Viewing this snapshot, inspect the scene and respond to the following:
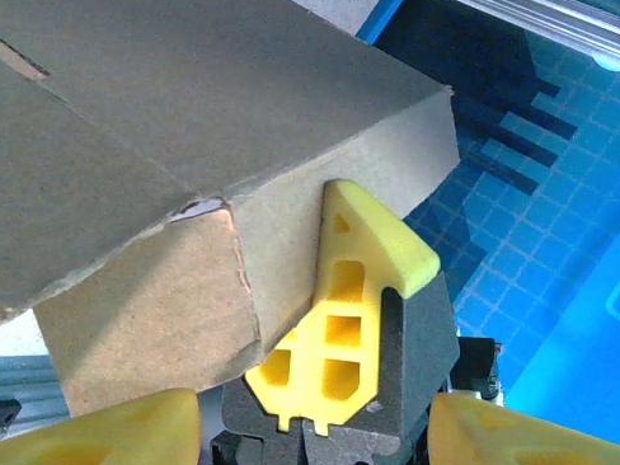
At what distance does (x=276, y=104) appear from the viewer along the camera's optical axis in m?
0.142

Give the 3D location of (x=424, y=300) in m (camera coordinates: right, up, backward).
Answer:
(0.030, -0.018, -0.130)

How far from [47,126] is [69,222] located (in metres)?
0.026

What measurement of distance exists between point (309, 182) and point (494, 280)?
0.545 metres

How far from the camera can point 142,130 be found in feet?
0.337

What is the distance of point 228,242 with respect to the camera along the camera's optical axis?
3.94 inches

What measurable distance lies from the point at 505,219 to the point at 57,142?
0.611 metres

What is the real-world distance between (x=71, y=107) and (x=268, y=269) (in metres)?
0.053

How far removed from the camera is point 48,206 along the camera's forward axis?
80mm

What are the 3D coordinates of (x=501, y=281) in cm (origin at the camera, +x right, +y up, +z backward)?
(23.7, -6.1, -61.3)

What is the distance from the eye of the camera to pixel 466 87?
2.221 ft

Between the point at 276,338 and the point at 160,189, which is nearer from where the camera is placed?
the point at 160,189

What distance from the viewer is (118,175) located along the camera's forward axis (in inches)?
3.53

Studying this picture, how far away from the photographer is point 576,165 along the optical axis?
2.012ft

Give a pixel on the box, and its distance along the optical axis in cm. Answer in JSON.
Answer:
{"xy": [155, 122], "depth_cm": 10.7}

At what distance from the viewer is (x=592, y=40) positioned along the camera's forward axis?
0.620m

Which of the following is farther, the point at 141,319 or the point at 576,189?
the point at 576,189

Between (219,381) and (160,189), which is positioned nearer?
(160,189)
